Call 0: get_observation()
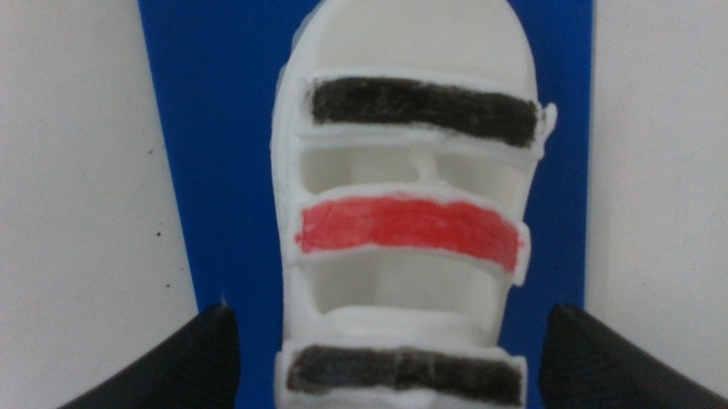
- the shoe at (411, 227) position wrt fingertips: Right 0.1 cm / up 3.7 cm / back 2.0 cm
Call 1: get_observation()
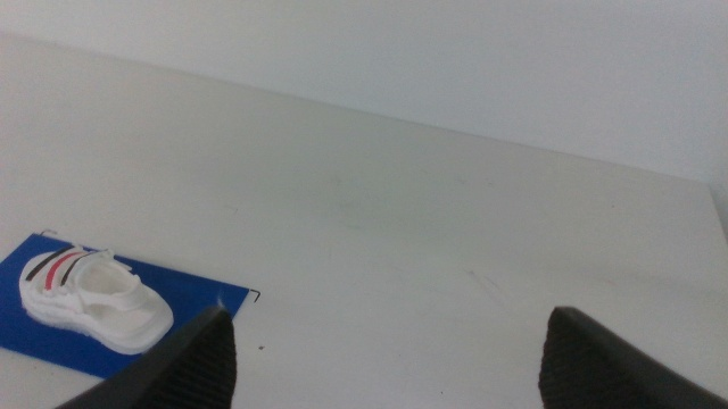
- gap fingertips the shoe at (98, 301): 30.2 cm
